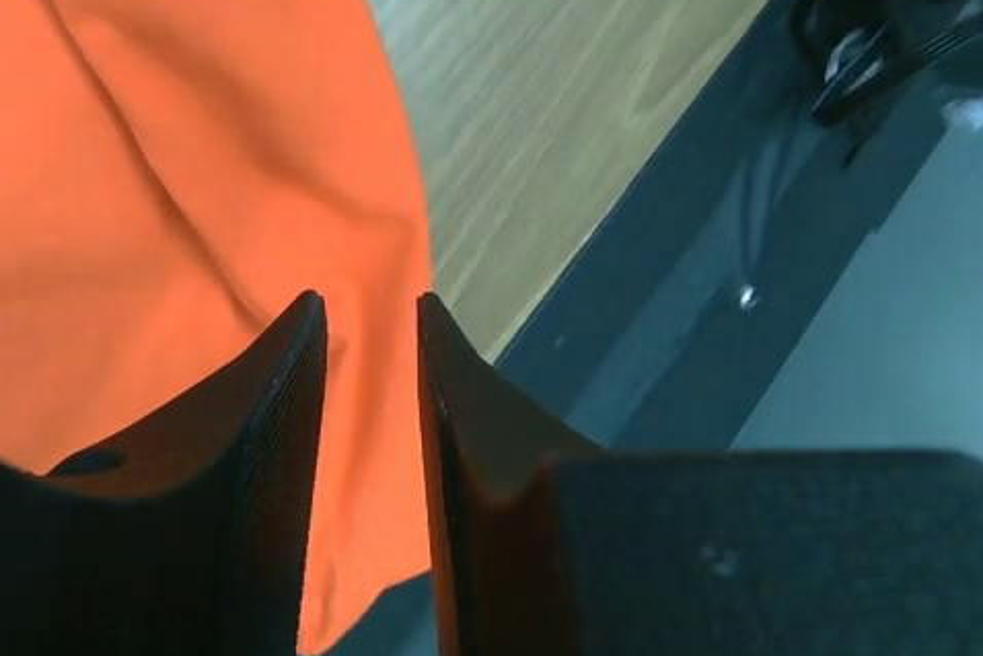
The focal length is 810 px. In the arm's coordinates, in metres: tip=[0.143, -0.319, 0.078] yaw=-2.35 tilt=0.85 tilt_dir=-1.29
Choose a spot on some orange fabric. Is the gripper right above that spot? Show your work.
Orange fabric: pixel (68, 99)
Where the gripper would land: (252, 235)
Error right in the picture ≈ -0.042 m
Error up in the picture ≈ 0.035 m
Picture right, in the arm's axes = (cos(yaw), sin(yaw)) = (cos(-2.35), sin(-2.35)) = (-0.703, -0.711)
Picture up, in the arm's axes = (-sin(yaw), cos(yaw)) = (0.711, -0.703)
Move = error right · picture right + error up · picture up = -0.042 · (-0.703, -0.711) + 0.035 · (0.711, -0.703) = (0.054, 0.005) m
Goal = tip + move = (0.143, -0.319) + (0.054, 0.005) = (0.197, -0.314) m
Distance to move = √(0.054² + 0.005²) = 0.054 m
Lined up (within 0.02 m)? 0.054 ≥ 0.02, so no
